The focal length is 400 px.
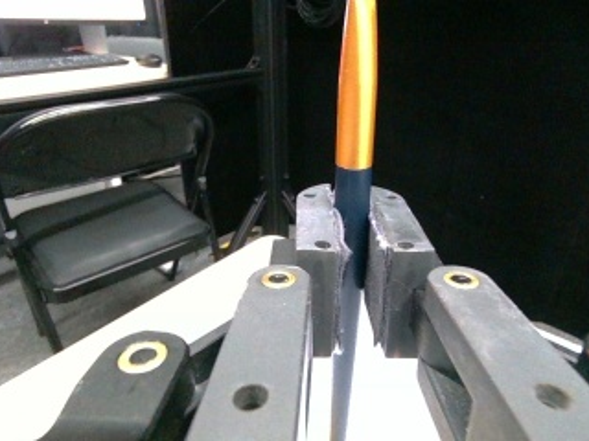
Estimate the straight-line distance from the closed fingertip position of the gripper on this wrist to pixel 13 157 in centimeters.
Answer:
77.9

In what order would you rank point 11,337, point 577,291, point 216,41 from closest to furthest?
point 577,291
point 216,41
point 11,337

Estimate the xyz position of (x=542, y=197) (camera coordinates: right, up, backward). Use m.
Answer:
(0.597, 0.055, -0.922)

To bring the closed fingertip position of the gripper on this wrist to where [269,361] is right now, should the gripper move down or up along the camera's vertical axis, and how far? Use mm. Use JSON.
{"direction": "down", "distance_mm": 17}

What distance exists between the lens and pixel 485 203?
102.0cm

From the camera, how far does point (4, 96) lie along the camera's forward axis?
34.75 inches

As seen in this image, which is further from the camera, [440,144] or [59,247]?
[440,144]

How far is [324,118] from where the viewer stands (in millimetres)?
1269

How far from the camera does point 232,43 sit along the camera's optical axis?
121.3 centimetres

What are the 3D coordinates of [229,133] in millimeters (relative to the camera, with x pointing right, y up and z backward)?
(-206, 279, -1293)

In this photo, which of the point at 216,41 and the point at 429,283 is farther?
the point at 216,41

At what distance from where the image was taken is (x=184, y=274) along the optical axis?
4.934 feet

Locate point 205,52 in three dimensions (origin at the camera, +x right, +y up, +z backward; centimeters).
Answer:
(-25.3, 48.2, -115.8)

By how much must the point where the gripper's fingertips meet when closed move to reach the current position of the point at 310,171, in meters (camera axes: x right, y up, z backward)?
(0.040, 0.171, -1.282)

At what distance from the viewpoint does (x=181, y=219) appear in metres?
1.053

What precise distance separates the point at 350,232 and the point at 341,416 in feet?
0.245

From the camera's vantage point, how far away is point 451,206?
108.7cm

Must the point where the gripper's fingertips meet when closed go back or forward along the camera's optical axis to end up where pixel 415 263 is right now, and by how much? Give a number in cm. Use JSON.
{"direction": "back", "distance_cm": 2.9}

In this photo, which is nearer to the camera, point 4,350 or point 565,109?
point 565,109

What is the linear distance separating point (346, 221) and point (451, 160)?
3.408ft

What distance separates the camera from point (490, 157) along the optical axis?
0.971 metres

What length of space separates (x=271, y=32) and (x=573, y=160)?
0.879m

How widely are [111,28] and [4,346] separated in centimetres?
125.5

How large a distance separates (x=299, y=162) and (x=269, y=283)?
135.4 centimetres

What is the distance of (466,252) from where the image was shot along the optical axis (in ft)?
3.630

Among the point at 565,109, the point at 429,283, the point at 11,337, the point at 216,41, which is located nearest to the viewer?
the point at 429,283

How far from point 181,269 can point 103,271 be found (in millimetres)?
638
